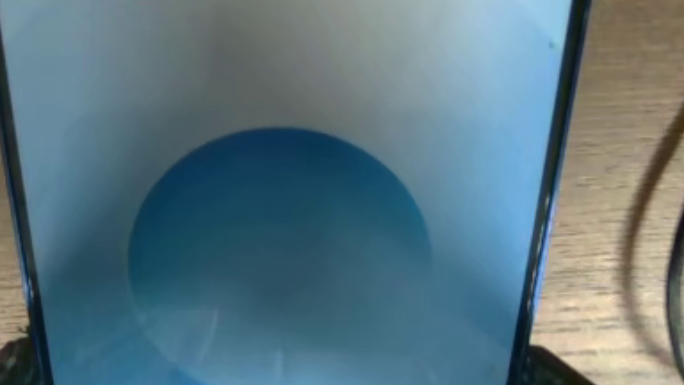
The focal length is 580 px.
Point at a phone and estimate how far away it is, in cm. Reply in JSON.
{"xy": [285, 63], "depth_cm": 7.4}
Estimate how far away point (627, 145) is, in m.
0.187
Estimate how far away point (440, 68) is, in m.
0.074
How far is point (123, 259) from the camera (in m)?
0.084
